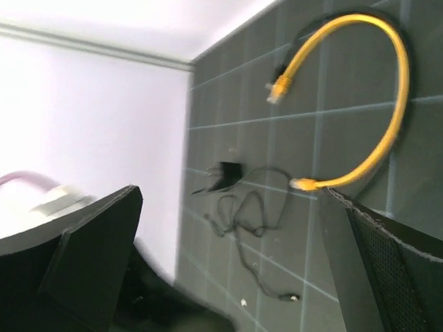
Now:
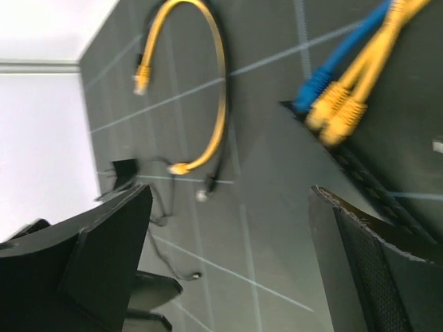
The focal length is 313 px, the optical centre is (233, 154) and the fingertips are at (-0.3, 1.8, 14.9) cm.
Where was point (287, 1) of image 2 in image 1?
out of view
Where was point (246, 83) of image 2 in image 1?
[430, 112]
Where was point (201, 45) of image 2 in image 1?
[373, 66]
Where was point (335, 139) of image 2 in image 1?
out of view
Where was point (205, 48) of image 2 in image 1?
[377, 70]
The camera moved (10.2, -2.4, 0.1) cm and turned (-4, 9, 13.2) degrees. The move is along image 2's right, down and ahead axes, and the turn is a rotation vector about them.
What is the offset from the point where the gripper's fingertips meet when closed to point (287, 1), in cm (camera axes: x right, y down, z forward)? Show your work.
Same point in image 1: out of view, so can't triangulate
Depth by eye ≈ 23.6 cm
Right of the camera = (x − centre x) × depth / focal length = (287 − 233) × 23.6 / 313 = 4.1 cm
Down from the camera = (y − centre y) × depth / focal length = (1 − 154) × 23.6 / 313 = -11.5 cm
From the fingertips = (right, down, depth) − fingertips = (4.1, -11.5, 23.6) − (-0.3, 1.8, 14.9) = (4.4, -13.3, 8.7) cm
Between the fingers? no
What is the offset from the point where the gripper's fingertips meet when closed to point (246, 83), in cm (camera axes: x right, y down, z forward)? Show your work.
Same point in image 1: (430, 112)
Lens distortion: small
Corrected for the turn = (430, 112) rotated by (4, -9, -13.2) degrees = (354, 58)
Shift in x = 354 − 246 = 108 px
Pixels from centre = 354 − 233 = 121 px
Depth = (focal length × move right − pixels from centre × move ahead) / shift = (313 × 10.2 − 121 × 0.1) / 108 = (3192.6 − 12.1) / 108 = 3180.5 / 108 = 29.4 cm
Right of the camera = (x − centre x) × depth / focal length = (246 − 233) × 29.4 / 313 = 1.2 cm
Down from the camera = (y − centre y) × depth / focal length = (83 − 154) × 29.4 / 313 = -6.7 cm
From the fingertips = (right, down, depth) − fingertips = (1.2, -6.7, 29.4) − (-0.3, 1.8, 14.9) = (1.5, -8.5, 14.5) cm
Between the fingers? no
